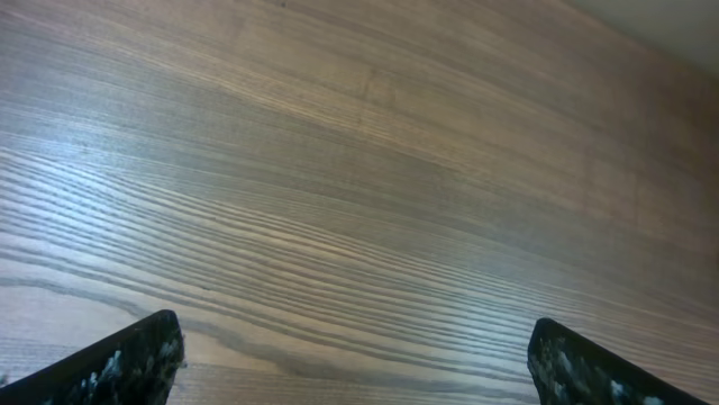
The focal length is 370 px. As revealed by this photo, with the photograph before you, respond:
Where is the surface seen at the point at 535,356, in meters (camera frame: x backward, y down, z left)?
(-0.093, 0.039, -0.045)

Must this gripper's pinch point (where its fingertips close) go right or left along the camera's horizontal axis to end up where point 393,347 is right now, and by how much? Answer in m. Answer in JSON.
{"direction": "right", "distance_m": 0.037}

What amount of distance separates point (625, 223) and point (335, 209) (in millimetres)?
467

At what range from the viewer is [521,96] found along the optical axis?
0.55 m

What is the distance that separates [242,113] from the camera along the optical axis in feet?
1.30

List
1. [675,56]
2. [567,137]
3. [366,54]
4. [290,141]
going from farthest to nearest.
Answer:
[675,56] > [567,137] > [366,54] > [290,141]

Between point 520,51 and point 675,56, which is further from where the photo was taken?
point 675,56

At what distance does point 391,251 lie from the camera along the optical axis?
421 mm

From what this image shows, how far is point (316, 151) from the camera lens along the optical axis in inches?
16.43

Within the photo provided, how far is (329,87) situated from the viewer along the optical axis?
1.447 feet

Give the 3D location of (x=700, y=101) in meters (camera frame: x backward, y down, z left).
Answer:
(-0.706, -0.199, -0.666)

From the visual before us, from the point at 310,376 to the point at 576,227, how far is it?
42.2 cm

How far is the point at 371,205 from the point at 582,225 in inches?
13.08

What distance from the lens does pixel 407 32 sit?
1.642ft

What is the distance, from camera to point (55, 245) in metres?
0.32

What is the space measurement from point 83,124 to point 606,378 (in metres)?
0.43

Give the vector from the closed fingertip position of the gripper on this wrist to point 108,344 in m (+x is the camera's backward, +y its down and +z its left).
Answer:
(0.024, -0.006, 0.049)

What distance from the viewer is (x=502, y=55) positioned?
21.77 inches

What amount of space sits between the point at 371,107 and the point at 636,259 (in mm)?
469

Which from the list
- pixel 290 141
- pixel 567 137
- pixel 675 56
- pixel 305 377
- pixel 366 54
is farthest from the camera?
pixel 675 56

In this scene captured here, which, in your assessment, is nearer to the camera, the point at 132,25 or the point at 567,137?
the point at 132,25

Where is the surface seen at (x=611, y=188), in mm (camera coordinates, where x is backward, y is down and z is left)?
(-569, -24, -396)

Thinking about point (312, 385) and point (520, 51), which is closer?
point (312, 385)

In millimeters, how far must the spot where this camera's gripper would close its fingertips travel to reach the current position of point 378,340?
320

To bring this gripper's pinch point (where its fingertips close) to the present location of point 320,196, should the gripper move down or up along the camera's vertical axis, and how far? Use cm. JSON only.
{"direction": "up", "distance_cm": 4.2}

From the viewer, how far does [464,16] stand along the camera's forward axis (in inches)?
21.40

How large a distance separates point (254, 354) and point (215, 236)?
4.77 inches
